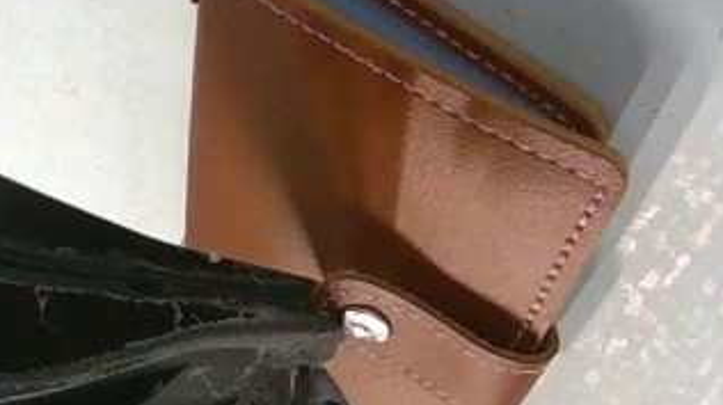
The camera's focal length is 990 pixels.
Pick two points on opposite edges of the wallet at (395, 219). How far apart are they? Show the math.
True size ≈ 7.7 cm
Endpoints: (192, 81), (551, 326)
Apparent size = √((551 − 192)² + (326 − 81)²) = 435 px
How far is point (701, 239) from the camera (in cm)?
14.5
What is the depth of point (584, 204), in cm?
14.1
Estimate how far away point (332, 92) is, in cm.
15.4
